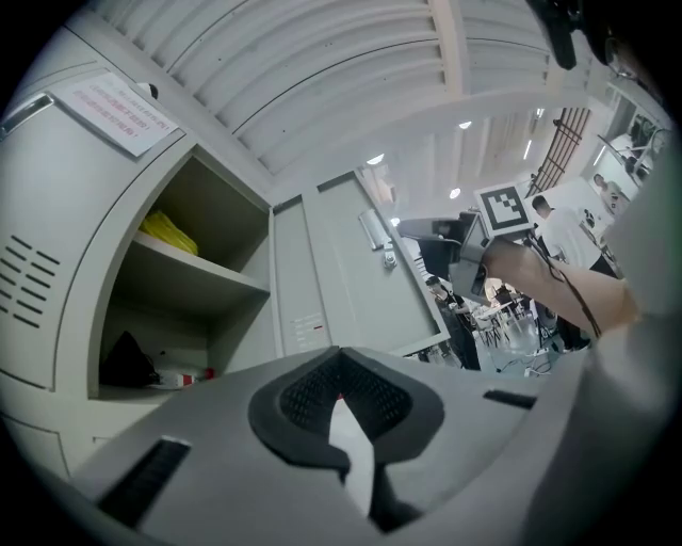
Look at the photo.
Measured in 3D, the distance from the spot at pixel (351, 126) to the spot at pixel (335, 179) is 112.7 cm.
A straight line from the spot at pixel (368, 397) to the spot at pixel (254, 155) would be 159.9 cm long.
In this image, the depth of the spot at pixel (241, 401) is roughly 4.7 cm.
